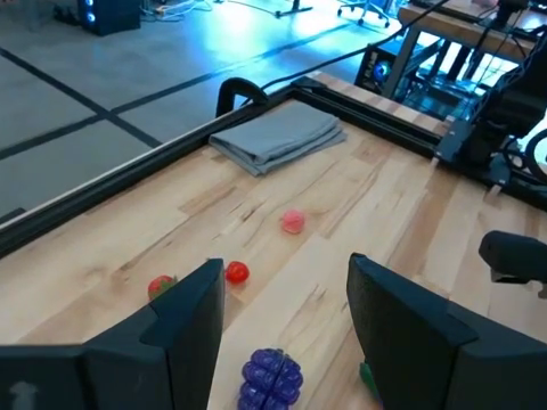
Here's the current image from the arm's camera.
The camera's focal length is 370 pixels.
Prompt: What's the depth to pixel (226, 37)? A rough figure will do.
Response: It's about 358cm away.

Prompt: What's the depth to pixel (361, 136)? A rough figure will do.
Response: It's about 72cm away.

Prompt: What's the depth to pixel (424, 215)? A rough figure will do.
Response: It's about 56cm away.

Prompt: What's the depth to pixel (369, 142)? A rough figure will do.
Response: It's about 70cm away.

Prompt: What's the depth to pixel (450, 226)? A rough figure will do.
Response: It's about 55cm away.

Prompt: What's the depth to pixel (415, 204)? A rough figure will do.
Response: It's about 58cm away.

